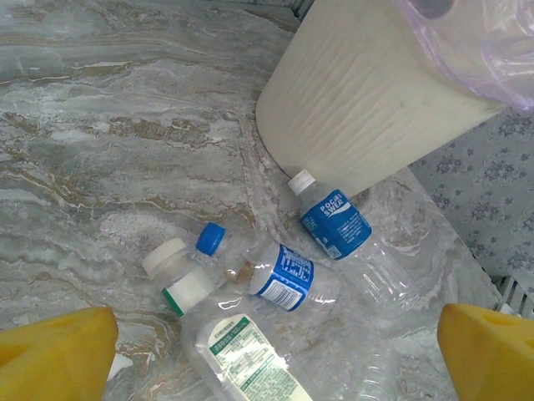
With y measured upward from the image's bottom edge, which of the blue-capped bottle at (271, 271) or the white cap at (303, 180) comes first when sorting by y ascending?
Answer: The blue-capped bottle
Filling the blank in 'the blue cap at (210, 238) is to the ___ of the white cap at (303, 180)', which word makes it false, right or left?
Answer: Right
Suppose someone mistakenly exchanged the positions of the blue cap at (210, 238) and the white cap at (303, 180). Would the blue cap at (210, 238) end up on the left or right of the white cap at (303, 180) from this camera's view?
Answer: Right
